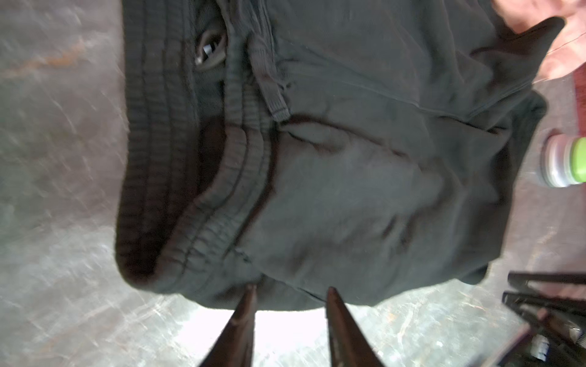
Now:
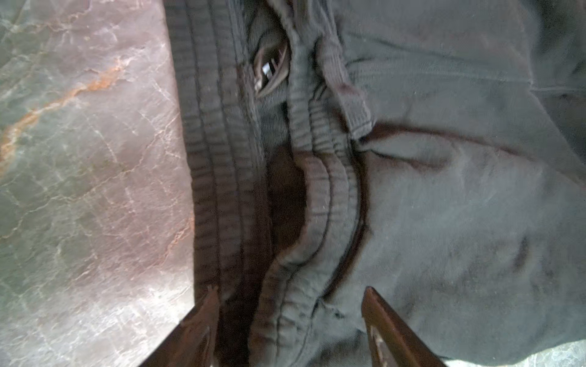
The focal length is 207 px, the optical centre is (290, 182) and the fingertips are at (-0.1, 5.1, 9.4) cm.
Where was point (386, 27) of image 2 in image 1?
[311, 38]
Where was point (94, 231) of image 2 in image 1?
[49, 193]
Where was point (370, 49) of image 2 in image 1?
[299, 53]
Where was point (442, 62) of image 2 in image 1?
[353, 76]
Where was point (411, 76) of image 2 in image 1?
[330, 82]
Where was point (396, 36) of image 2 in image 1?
[318, 47]
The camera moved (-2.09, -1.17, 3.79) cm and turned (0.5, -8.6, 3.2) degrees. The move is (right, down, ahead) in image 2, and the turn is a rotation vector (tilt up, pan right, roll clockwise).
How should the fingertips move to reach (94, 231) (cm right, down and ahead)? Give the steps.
In image 1: (49, 193)
Lens distortion: small
With the camera's turn undone = (49, 193) rotated by (-0.5, 8.6, -3.2) degrees = (112, 204)
Parallax in y = 204 − 231 = -27 px
Pixels from centre = 204 − 182 = 22 px
Depth = (focal length × move down − pixels from centre × move ahead) ÷ parallax = (207 × (-1.17) − 22 × 3.79) ÷ (-27) = (-242.19 − 83.38) ÷ (-27) = -325.57 ÷ (-27) = 12.1 cm
Right of the camera ≈ -11.6 cm
Down from the camera ≈ 2.7 cm
Offset = (right, down, depth) − fingertips = (-11.6, 2.7, 12.1) − (-0.1, 5.1, 9.4) = (-11.5, -2.4, 2.7) cm
Between the fingers? no
